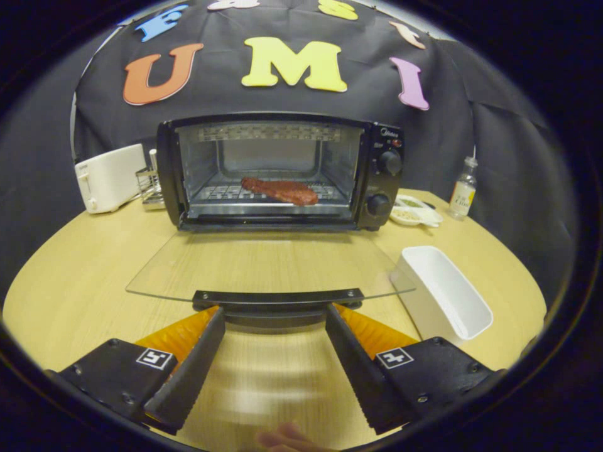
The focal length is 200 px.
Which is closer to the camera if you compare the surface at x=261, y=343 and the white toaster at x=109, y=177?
The nearer one is the surface at x=261, y=343.
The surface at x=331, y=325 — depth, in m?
0.124 m from the camera.
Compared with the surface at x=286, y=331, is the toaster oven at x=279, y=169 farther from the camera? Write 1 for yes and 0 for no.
1
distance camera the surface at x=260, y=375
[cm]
Roughly 11.0 cm.
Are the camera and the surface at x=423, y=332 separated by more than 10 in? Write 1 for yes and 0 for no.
0
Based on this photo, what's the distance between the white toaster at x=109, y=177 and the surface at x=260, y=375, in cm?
Looks like 51.2 cm.
